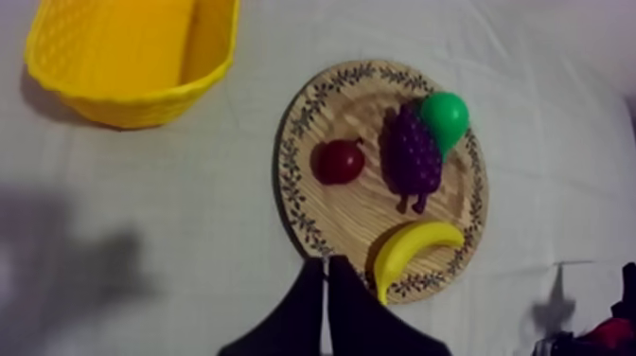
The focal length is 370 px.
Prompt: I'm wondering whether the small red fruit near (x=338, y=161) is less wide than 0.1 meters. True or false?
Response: true

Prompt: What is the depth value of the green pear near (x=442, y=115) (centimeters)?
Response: Approximately 44.4 centimeters.

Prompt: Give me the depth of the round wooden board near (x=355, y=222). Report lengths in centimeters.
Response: It's about 43.6 centimeters away.

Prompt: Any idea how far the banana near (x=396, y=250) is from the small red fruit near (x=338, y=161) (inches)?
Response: approx 4.8 inches

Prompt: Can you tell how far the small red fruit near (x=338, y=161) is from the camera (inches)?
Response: 15.6 inches, roughly.

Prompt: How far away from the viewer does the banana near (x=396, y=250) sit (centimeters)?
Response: Somewhere near 40.9 centimeters.

